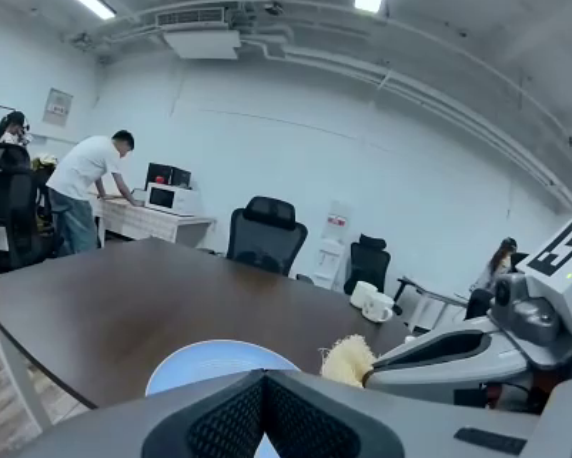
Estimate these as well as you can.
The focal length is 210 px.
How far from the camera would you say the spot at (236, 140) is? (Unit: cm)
Roughly 302.7 cm.
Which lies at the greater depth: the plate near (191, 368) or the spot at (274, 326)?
The spot at (274, 326).
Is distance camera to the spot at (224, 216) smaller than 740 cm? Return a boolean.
True
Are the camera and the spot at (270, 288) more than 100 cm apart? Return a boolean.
False
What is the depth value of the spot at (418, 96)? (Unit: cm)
Roughly 244.4 cm.
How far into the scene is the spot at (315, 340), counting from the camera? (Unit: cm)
Roughly 50.7 cm.
